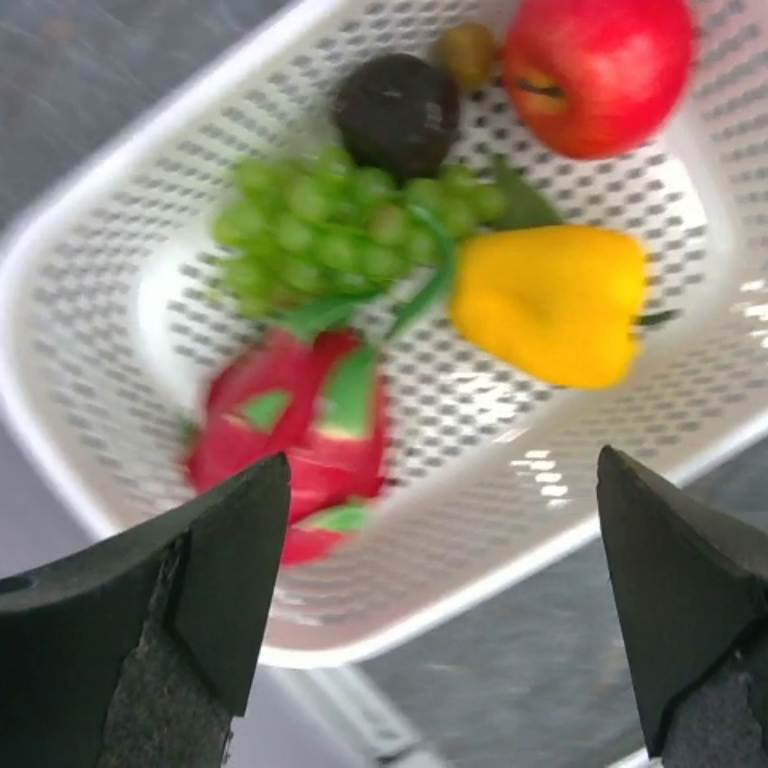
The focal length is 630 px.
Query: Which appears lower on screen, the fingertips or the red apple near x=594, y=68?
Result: The fingertips.
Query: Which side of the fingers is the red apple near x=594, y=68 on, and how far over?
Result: Right: 5.8 cm.
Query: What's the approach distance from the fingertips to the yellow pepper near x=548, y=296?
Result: 12.1 cm.
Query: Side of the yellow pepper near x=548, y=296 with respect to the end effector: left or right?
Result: Right.
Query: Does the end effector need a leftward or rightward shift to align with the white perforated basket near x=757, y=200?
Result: Right.
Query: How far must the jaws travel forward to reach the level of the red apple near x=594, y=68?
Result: 16.6 cm.
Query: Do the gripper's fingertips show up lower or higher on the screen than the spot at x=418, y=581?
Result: Higher.
